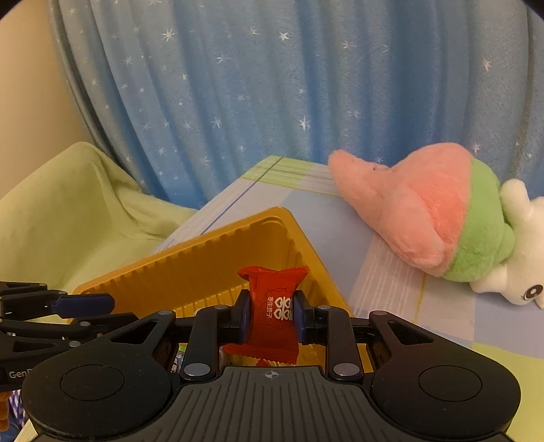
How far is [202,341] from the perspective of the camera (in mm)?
71

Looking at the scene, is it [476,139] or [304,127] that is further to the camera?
[304,127]

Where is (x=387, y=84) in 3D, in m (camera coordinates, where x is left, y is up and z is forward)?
(-0.200, 0.260, 0.350)

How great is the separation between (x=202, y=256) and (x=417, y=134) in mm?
449

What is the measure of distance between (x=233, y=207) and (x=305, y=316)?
315mm

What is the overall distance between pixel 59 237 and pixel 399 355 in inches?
45.57

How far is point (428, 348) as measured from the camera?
0.195 ft

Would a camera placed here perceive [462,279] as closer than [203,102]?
Yes

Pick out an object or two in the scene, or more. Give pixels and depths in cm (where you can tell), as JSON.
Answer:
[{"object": "red wrapped candy", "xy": [272, 306], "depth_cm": 12.8}, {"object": "white plush", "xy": [517, 265]}, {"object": "golden ribbed plastic tray", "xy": [218, 252], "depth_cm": 25.0}]

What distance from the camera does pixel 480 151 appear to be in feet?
0.86

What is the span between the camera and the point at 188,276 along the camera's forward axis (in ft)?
0.83

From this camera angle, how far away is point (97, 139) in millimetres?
882

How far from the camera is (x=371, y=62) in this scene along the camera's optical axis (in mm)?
327

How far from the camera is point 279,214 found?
244 mm

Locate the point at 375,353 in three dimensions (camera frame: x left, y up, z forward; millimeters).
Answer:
(-36, -41, 76)

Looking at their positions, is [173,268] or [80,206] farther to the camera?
[80,206]

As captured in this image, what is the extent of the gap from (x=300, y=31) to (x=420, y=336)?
0.46 m

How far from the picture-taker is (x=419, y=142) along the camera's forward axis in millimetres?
420
